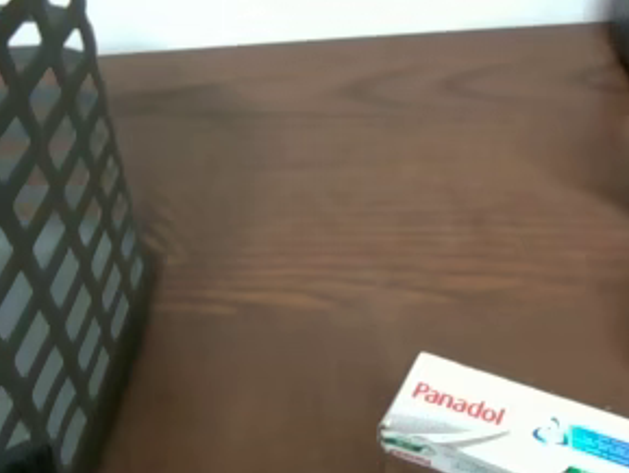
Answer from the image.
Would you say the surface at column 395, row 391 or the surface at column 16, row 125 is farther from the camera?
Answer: the surface at column 395, row 391
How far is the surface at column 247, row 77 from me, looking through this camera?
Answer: 64.2 cm
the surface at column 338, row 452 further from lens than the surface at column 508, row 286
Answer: no
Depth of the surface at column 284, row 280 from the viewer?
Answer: 45.7 cm
